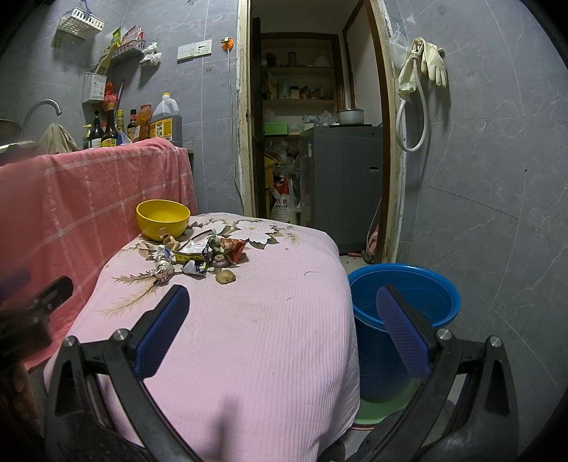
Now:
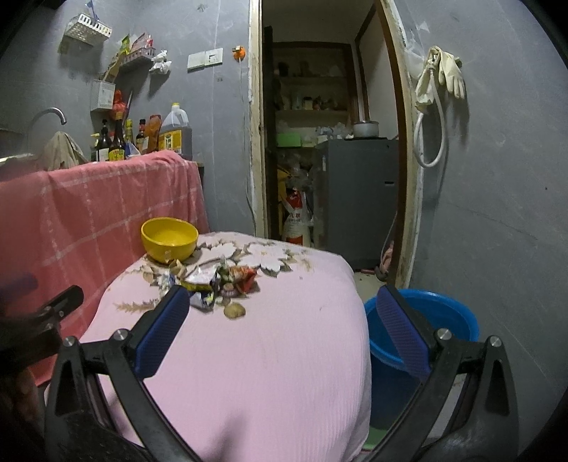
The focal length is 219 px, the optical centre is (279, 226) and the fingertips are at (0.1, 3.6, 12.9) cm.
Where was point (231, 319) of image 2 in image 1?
[223, 284]
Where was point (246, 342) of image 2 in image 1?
[236, 303]
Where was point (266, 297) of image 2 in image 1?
[254, 265]
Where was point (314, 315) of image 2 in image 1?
[299, 281]
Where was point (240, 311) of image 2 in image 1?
[230, 277]
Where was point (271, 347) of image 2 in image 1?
[259, 306]
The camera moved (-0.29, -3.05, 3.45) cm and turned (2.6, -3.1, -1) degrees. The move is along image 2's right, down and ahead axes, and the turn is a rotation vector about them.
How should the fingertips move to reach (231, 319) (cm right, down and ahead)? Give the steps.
In image 1: (223, 284)
Lens distortion: too large to triangulate
Depth ≈ 29.2 cm
Right of the camera ≈ -7.0 cm
Down from the camera ≈ 13.6 cm
Offset = (right, down, depth) - fingertips = (-7.0, 13.6, 29.2) - (0.1, 3.6, 12.9) = (-7.1, 10.0, 16.3) cm
Would the fingertips close on that exact spot? no
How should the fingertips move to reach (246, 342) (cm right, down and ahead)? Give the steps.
In image 1: (236, 303)
Lens distortion: too large to triangulate
Depth ≈ 25.1 cm
Right of the camera ≈ -4.4 cm
Down from the camera ≈ 15.0 cm
Offset = (right, down, depth) - fingertips = (-4.4, 15.0, 25.1) - (0.1, 3.6, 12.9) = (-4.5, 11.4, 12.2) cm
Would the fingertips close on that exact spot? no
